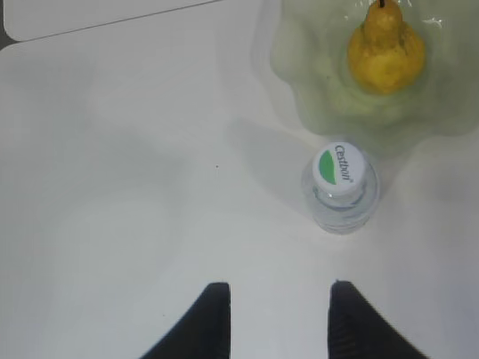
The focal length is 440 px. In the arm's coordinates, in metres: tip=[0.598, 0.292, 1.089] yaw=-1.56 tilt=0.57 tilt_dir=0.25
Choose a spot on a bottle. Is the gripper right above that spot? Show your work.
Bottle: at (339, 179)
Where the gripper would land: (321, 290)
Offset right in the picture: about 0.019 m
Offset up in the picture: about 0.069 m
Picture right, in the arm's axes = (cos(yaw), sin(yaw)) = (cos(-1.56), sin(-1.56)) = (0.011, -1.000)
Picture up, in the arm's axes = (-sin(yaw), cos(yaw)) = (1.000, 0.011)
Move = offset right * picture right + offset up * picture up = 0.019 * (0.011, -1.000) + 0.069 * (1.000, 0.011) = (0.069, -0.018) m
Goal = tip + move = (0.598, 0.292) + (0.069, -0.018) = (0.667, 0.274) m
Distance to move = sqrt(0.069^2 + (-0.018)^2) = 0.071 m
Lined up (within 0.02 m)? 0.071 >= 0.02, so no
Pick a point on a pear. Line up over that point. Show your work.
Pear: at (387, 51)
Where the gripper would land: (321, 290)
Offset right in the picture: about 0.063 m
Offset up in the picture: about 0.209 m
Picture right, in the arm's axes = (cos(yaw), sin(yaw)) = (cos(-1.56), sin(-1.56)) = (0.011, -1.000)
Picture up, in the arm's axes = (-sin(yaw), cos(yaw)) = (1.000, 0.011)
Move = offset right * picture right + offset up * picture up = 0.063 * (0.011, -1.000) + 0.209 * (1.000, 0.011) = (0.210, -0.061) m
Goal = tip + move = (0.598, 0.292) + (0.210, -0.061) = (0.808, 0.231) m
Distance to move = sqrt(0.210^2 + (-0.061)^2) = 0.219 m
Lined up already (within 0.02 m)? 0.219 >= 0.02, so no
